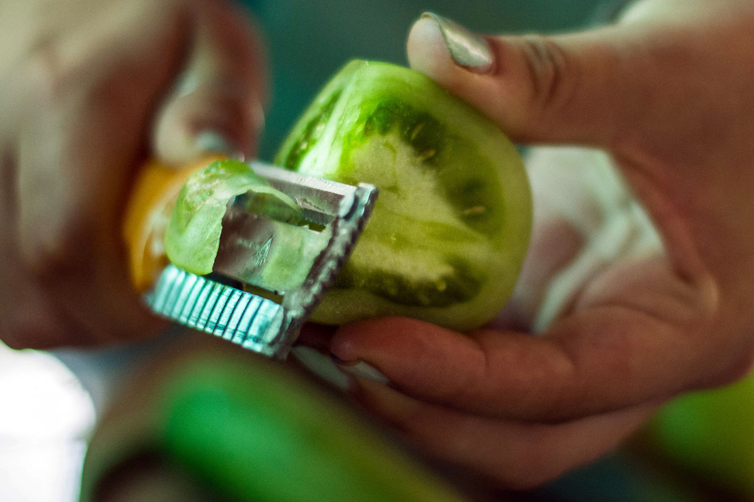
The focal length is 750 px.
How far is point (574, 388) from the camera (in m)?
0.203
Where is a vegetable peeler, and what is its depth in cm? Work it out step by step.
Position in the image: (269, 263)
Edge pixels: (190, 327), (369, 184)
Apparent size = √((369 − 190)² + (327 − 184)²) = 229 px
Physical size ≈ 5.0 cm
Depth = focal length × physical size / apparent size = 750 × 5.0 / 229 = 16.4 cm
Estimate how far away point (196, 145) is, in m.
0.233
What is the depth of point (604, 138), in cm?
21.2
